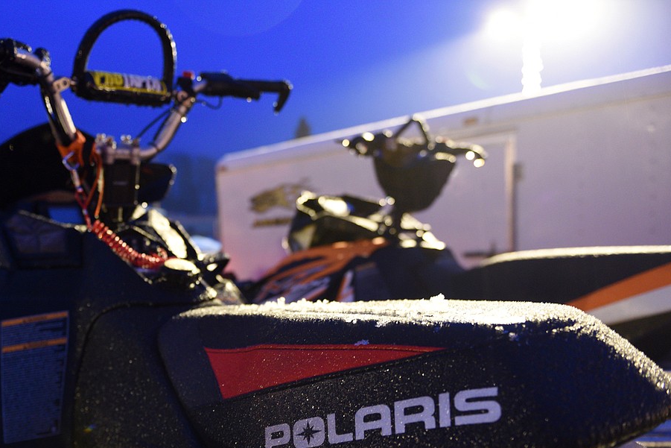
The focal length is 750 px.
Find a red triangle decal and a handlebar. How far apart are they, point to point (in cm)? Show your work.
Red triangle decal: at (295, 361), depth ≈ 79.0 cm
Handlebar: at (83, 81), depth ≈ 117.0 cm
Offset in the image plane ≈ 50.3 cm
Depth offset = 117.0 − 79.0 = 38.0 cm
Distance = √(offset in the image plane² + depth offset²) = √(50.3² + 38.0²) = 63.0 cm
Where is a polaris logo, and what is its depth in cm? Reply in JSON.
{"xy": [389, 419], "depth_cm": 72.2}
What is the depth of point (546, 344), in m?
0.67
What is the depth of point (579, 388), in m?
0.66
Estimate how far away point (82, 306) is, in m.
1.05
